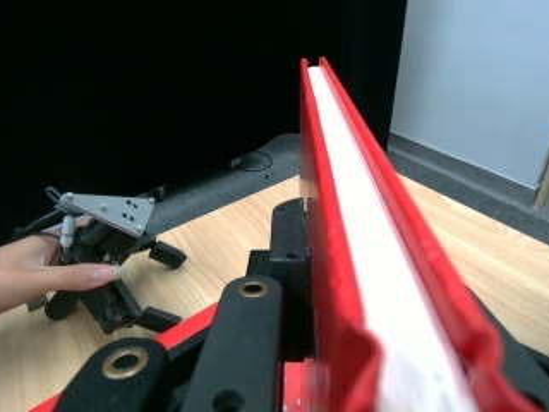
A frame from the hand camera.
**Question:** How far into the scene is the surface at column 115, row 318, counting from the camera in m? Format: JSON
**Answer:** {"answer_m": 0.34}

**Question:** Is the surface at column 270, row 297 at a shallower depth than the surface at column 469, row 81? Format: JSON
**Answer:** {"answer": true}

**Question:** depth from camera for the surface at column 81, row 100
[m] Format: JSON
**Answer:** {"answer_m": 1.24}

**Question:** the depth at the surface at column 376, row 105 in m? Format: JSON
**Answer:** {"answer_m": 1.55}

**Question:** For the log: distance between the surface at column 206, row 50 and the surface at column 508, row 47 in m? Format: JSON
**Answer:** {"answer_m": 1.10}

